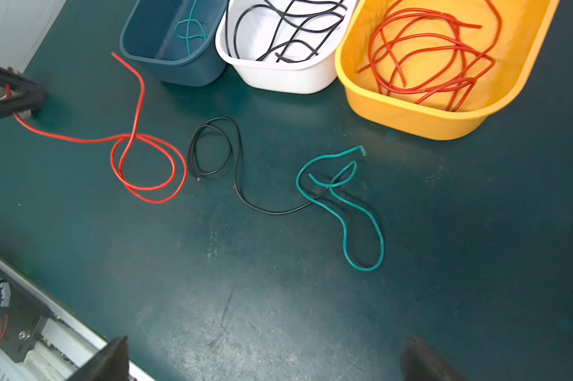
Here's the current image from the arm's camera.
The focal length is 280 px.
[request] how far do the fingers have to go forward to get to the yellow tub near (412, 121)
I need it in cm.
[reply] roughly 20.9 centimeters
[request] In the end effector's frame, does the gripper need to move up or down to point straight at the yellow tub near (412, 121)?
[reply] up
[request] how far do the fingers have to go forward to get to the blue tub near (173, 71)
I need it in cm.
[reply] roughly 35.3 centimeters
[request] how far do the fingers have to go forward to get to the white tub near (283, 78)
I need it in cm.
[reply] roughly 28.8 centimeters
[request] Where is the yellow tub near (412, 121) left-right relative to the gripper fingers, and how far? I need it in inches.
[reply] 5.7 inches right
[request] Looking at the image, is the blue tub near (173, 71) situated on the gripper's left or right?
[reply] left
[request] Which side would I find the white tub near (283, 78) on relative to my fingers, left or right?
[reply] right
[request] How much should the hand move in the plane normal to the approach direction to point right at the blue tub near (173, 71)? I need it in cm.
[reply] 12.3 centimeters left; 5.9 centimeters up
